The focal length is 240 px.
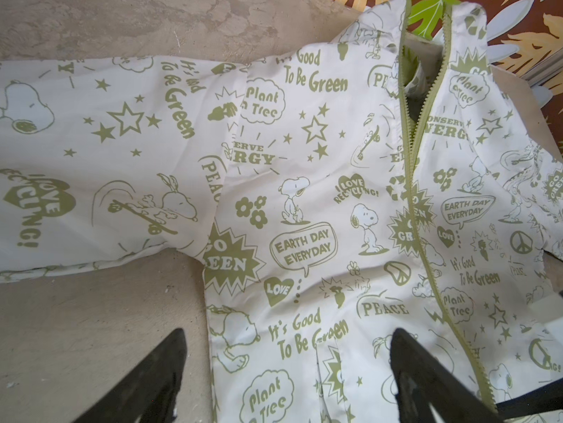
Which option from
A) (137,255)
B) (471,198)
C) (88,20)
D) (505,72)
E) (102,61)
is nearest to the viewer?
(137,255)

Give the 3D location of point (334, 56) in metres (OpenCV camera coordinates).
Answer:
(0.051, -0.141, 0.227)

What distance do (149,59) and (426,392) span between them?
27.5 cm

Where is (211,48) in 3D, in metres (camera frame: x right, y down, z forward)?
(-0.079, -0.173, 0.269)

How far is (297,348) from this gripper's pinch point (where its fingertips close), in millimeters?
116

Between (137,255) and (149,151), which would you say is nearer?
(137,255)

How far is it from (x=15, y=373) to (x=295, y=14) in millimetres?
439

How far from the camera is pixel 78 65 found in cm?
19.6

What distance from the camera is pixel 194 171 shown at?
208 mm

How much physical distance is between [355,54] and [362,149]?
0.091 meters

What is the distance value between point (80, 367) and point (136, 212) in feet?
0.324

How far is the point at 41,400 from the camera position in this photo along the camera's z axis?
0.149m

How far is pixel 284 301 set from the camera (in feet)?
0.673

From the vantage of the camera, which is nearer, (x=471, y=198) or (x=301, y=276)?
(x=301, y=276)

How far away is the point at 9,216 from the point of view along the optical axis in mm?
138

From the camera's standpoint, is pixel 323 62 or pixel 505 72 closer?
pixel 323 62

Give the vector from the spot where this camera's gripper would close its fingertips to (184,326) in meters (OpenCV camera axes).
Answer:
(-0.077, 0.032, 0.087)

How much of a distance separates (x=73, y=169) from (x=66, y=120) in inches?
1.52

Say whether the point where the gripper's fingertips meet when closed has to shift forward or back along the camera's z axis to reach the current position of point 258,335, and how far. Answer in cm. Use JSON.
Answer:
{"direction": "forward", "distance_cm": 8.9}

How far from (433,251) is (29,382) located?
37.0 cm

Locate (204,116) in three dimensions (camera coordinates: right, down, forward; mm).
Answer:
(-67, -78, 210)

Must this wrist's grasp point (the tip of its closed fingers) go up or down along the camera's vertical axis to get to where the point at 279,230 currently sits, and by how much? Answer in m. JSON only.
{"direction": "up", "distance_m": 0.033}

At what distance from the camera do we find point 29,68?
186mm

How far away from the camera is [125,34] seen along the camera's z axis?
0.784ft

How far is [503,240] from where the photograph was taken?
327 mm

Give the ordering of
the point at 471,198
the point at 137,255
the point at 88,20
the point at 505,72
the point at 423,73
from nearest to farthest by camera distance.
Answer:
the point at 137,255
the point at 88,20
the point at 423,73
the point at 471,198
the point at 505,72

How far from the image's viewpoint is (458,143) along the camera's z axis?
266mm
